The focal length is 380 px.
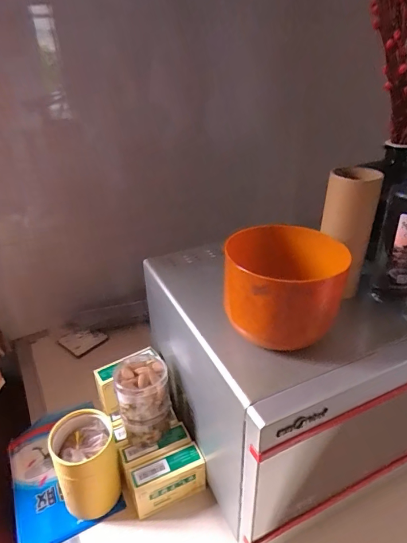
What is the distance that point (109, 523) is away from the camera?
0.537 m

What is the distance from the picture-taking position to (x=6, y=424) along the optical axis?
32.23 inches

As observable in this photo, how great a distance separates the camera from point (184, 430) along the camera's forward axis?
595mm

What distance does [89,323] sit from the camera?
85.7cm

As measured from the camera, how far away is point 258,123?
76.1 cm

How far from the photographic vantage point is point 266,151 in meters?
0.852

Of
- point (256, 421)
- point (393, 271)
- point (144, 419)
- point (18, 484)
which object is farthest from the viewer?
point (18, 484)

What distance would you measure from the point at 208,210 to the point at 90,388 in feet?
1.829

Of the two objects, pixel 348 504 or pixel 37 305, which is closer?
pixel 348 504

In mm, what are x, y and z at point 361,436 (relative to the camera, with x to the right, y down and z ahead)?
(262, 273, 623)

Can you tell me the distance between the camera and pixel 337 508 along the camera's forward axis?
0.530 metres

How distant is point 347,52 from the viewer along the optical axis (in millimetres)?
673

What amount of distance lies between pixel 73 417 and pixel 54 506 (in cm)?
14.0

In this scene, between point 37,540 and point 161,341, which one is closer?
point 37,540

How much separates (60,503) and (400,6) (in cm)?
79.4

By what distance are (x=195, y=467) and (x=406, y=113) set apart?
1.861ft

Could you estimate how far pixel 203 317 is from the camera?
0.633 metres

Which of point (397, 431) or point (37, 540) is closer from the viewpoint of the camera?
point (37, 540)

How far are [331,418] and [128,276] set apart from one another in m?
1.094

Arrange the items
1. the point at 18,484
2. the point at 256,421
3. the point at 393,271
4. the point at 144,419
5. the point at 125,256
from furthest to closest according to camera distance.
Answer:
the point at 125,256, the point at 18,484, the point at 144,419, the point at 393,271, the point at 256,421

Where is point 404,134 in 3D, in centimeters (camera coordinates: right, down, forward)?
(27.6, -18.8, 51.5)

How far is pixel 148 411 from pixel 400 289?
0.374 meters

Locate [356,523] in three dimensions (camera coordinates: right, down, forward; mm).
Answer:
(213, 350, 521)
